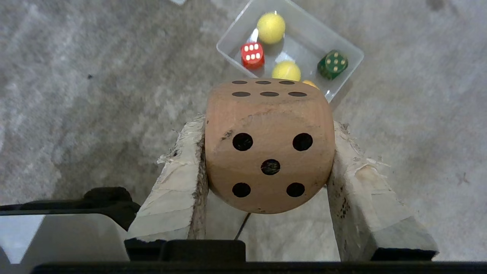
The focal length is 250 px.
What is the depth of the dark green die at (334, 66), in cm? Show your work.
Real span: about 5.0 cm
Opposite edges: (324, 57), (340, 72)
Apparent span = sqrt((340 - 324)^2 + (72 - 57)^2) = 22 px
Distance = focal length * real span / apparent span = 250 * 5.0 / 22 = 56.8 cm
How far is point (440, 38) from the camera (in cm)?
58.8
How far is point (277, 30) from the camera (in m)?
0.546
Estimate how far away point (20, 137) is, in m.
0.632
